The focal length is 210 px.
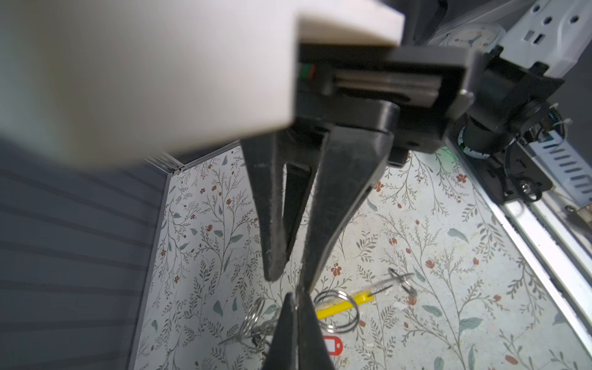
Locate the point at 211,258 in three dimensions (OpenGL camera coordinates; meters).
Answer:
(-0.192, -0.156, -0.471)

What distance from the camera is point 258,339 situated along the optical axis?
1.182 feet

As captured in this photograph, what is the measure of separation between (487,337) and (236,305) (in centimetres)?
38.4

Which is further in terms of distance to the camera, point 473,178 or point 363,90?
point 473,178

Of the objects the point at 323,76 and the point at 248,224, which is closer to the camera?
the point at 323,76

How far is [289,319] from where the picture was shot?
75 millimetres

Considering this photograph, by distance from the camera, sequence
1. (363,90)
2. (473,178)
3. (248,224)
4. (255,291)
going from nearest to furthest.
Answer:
(363,90)
(473,178)
(255,291)
(248,224)

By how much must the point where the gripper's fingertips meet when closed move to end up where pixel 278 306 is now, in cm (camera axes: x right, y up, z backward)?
(-3.0, -15.1, -27.6)

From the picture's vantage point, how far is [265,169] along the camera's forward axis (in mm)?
90

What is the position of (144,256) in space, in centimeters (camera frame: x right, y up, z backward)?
(-40.9, -17.8, -55.8)

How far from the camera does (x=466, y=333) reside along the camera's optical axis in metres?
0.267

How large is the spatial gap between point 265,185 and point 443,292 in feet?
1.087

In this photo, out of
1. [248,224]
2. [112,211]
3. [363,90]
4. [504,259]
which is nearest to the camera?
[363,90]

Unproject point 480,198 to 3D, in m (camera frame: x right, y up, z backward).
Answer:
(0.288, -0.019, -0.324)

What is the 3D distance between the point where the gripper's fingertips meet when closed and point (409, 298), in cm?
28.9

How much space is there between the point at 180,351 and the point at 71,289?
0.245 meters

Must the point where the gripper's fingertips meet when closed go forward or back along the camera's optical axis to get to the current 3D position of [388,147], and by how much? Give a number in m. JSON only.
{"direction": "back", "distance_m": 0.023}

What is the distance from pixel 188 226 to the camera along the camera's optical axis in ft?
1.778

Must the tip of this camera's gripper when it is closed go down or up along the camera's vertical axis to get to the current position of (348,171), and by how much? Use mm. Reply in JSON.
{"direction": "up", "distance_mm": 56}

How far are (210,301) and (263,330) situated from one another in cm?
13.5

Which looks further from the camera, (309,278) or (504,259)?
(504,259)

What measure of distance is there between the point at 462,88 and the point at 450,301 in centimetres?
32.9

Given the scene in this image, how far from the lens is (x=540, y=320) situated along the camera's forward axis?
248 mm

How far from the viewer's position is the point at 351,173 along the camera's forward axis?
7.4 cm

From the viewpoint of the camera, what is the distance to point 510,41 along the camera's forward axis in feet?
0.757

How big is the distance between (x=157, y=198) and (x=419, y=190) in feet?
2.329

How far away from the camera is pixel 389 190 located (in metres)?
0.383
